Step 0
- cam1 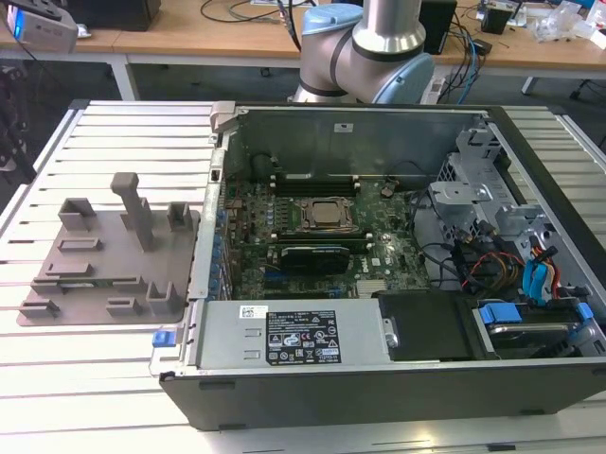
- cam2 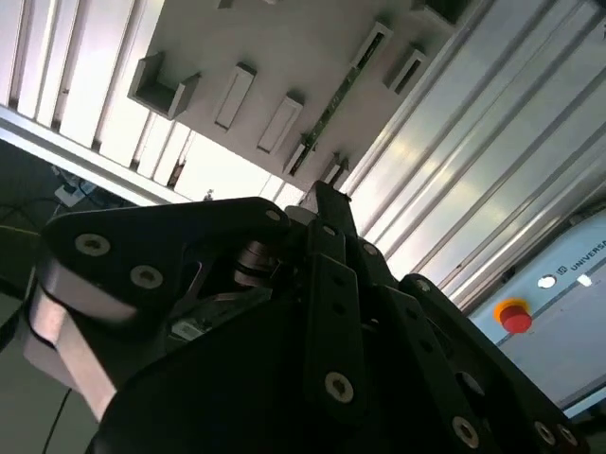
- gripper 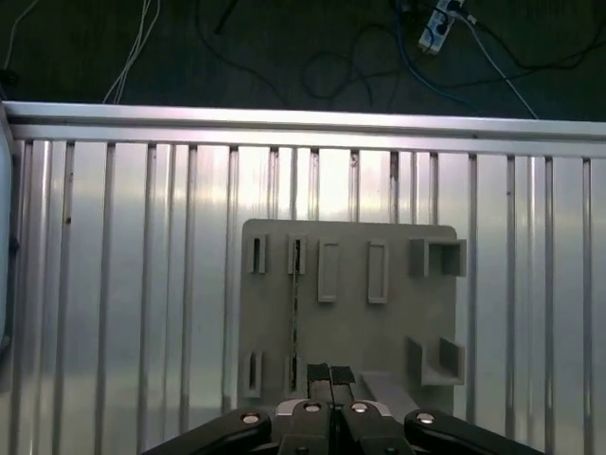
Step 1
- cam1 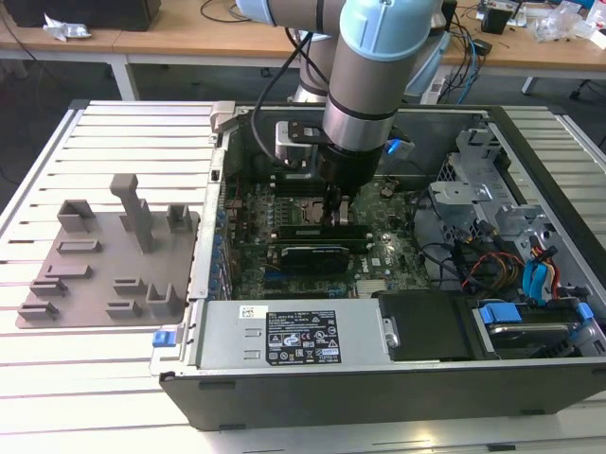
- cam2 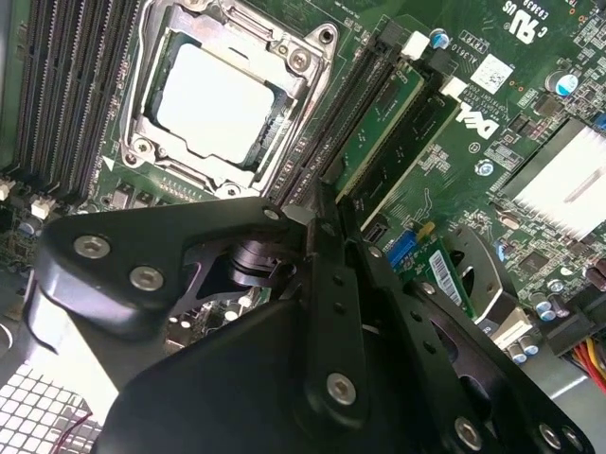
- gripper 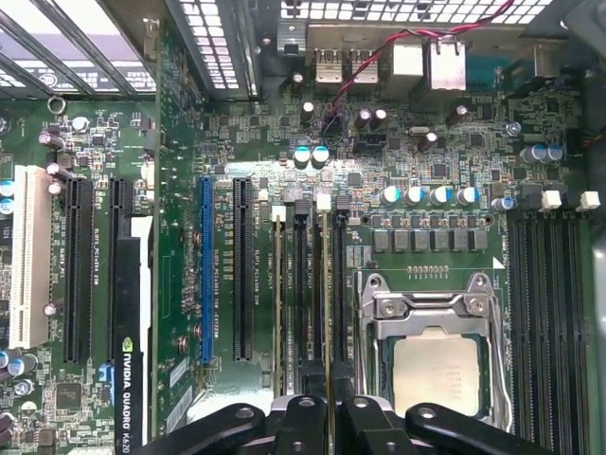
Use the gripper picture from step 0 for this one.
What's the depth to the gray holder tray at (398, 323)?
It's roughly 357 mm from the lens.
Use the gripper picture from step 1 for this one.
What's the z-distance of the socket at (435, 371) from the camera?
It's roughly 186 mm from the lens.
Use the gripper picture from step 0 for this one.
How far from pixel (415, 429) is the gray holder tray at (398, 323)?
roughly 255 mm
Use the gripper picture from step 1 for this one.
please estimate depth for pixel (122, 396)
Estimated at 119 mm.
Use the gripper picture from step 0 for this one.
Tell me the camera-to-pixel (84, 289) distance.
Estimated at 357 mm.
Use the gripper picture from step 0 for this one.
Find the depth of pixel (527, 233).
I'd say 373 mm.
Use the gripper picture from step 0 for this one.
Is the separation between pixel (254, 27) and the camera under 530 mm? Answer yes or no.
no
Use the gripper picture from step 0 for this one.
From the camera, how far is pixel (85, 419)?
Around 352 mm.
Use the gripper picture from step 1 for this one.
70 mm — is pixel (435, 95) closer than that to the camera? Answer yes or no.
no
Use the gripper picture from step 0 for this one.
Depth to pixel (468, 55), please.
The depth is 1229 mm.
